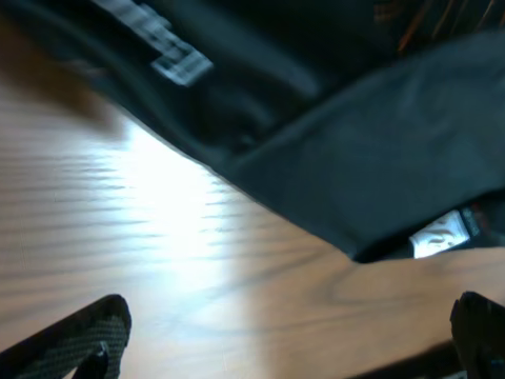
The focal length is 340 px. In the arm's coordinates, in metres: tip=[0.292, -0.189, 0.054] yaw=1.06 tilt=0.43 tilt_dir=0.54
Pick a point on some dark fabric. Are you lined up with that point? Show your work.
Dark fabric: pixel (369, 140)
Spot straight below the gripper: (233, 184)
Offset right in the picture ≈ 0.063 m
Offset up in the picture ≈ 0.008 m
Picture right, in the arm's axes = (cos(yaw), sin(yaw)) = (cos(1.06), sin(1.06)) = (0.489, 0.872)
Picture up, in the arm's axes = (-sin(yaw), cos(yaw)) = (-0.872, 0.489)
Move = offset right · picture right + offset up · picture up = 0.063 · (0.489, 0.872) + 0.008 · (-0.872, 0.489) = (0.024, 0.059) m
Goal = tip + move = (0.292, -0.189) + (0.024, 0.059) = (0.316, -0.130) m
Length of the move = √(0.024² + 0.059²) = 0.064 m
Lined up (within 0.02 m)? 0.064 ≥ 0.02, so no
